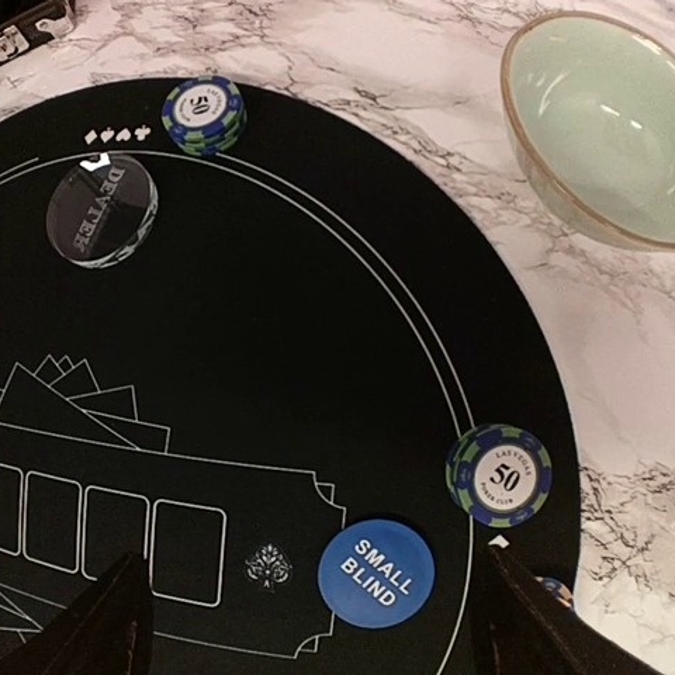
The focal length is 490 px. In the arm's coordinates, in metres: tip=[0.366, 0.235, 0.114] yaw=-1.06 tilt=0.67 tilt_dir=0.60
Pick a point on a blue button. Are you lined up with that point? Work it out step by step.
Blue button: pixel (377, 568)
Spot straight below the gripper: (327, 510)
Offset right in the picture ≈ 0.021 m
Offset up in the picture ≈ -0.024 m
Picture right, in the arm's axes = (cos(yaw), sin(yaw)) = (cos(-1.06), sin(-1.06)) = (0.489, -0.872)
Picture up, in the arm's axes = (-sin(yaw), cos(yaw)) = (0.872, 0.489)
Move = offset right × picture right + offset up × picture up = 0.021 × (0.489, -0.872) + (-0.024) × (0.872, 0.489) = (-0.011, -0.030) m
Goal = tip + move = (0.366, 0.235) + (-0.011, -0.030) = (0.355, 0.205) m
Distance to move = √((-0.011)² + (-0.030)²) = 0.032 m
Lined up (within 0.02 m)? 0.032 ≥ 0.02, so no
